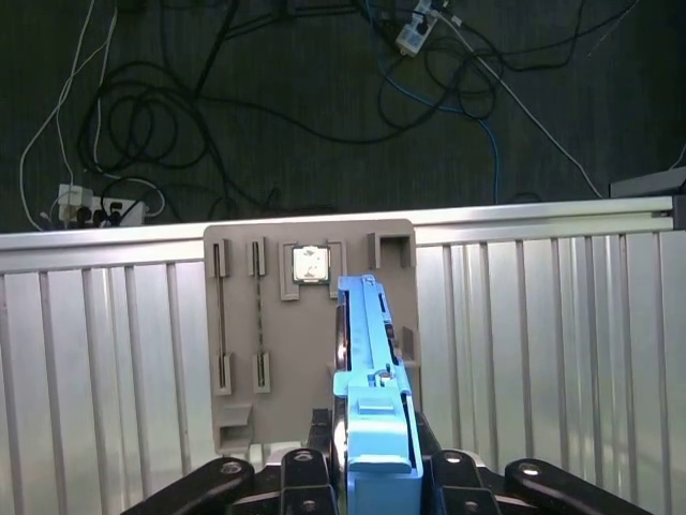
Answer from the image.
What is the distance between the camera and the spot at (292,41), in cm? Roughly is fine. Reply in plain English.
Approximately 124 cm.
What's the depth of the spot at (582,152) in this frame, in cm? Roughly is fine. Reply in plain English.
Roughly 133 cm.
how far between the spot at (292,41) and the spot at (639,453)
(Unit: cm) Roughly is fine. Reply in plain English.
125 cm
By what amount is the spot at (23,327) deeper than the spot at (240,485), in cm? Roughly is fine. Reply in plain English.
Close to 30 cm.
